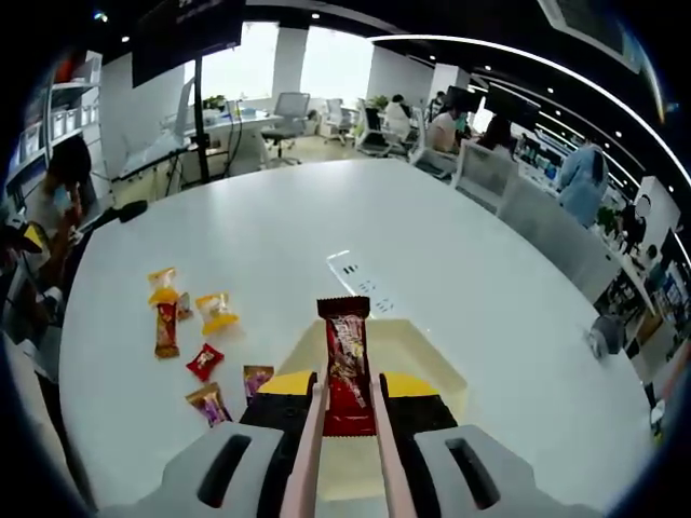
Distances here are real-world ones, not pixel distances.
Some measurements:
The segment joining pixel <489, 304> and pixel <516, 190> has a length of 55.4 cm.
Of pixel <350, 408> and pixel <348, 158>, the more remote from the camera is pixel <348, 158>.
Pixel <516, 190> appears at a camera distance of 61.9 cm.
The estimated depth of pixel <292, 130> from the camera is 220.1 cm.
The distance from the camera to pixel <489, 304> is 34.7 cm.
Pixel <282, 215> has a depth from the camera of 45.4 cm.
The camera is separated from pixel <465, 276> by 39.2 cm.
